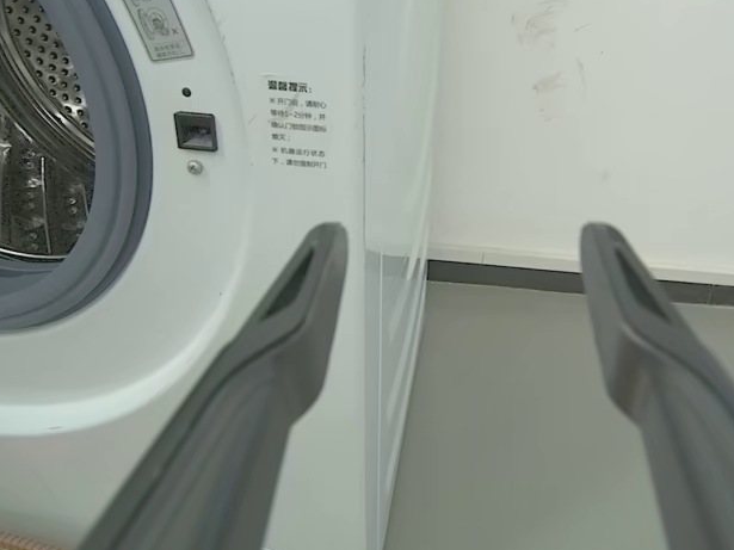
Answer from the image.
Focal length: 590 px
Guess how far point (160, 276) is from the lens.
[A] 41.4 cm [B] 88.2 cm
[A]
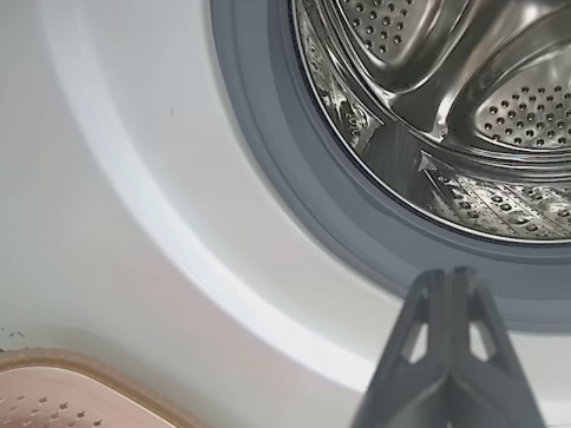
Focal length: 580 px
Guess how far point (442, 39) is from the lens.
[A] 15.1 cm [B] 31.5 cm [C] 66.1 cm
[C]
